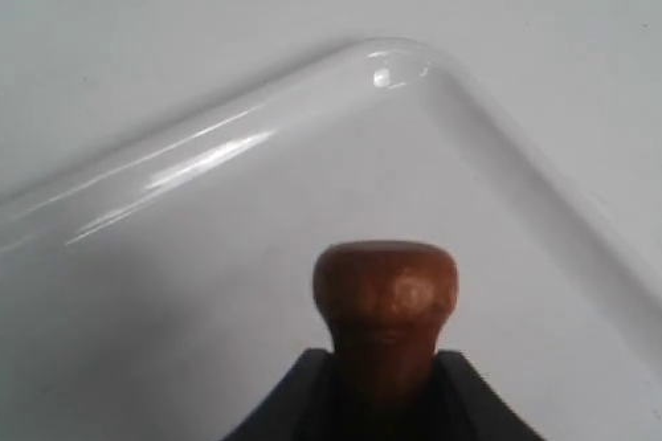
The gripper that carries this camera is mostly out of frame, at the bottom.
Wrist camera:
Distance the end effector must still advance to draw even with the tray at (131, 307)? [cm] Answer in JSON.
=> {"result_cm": 6.8}
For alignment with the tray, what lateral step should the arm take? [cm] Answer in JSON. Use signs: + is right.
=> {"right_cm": -6.9}
